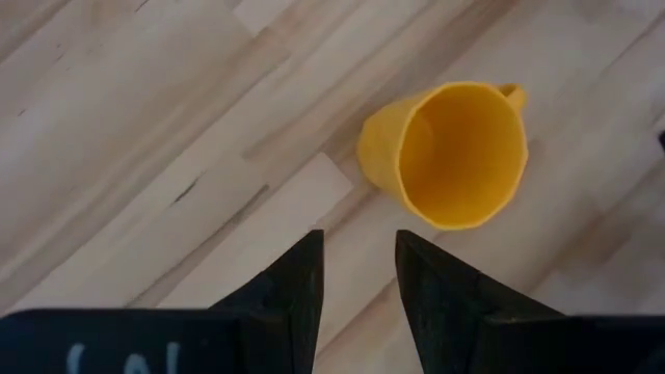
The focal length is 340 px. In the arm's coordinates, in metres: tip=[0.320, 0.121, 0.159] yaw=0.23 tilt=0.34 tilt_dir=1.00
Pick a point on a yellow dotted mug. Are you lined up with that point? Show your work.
Yellow dotted mug: pixel (444, 154)
Going straight down, the gripper lands at: (296, 190)
Offset right in the image ≈ 0.120 m
Offset up in the image ≈ 0.029 m
Image right, in the arm's axes = (cos(yaw), sin(yaw)) = (cos(0.23), sin(0.23)) = (0.974, 0.228)
Image up, in the arm's axes = (-sin(yaw), cos(yaw)) = (-0.228, 0.974)
Move = offset right × image right + offset up × image up = 0.120 × (0.974, 0.228) + 0.029 × (-0.228, 0.974) = (0.110, 0.056) m
New position = tip + move = (0.320, 0.121) + (0.110, 0.056) = (0.430, 0.177) m
Distance to move = √(0.110² + 0.056²) = 0.123 m
Lined up (within 0.02 m)? 0.123 ≥ 0.02, so no
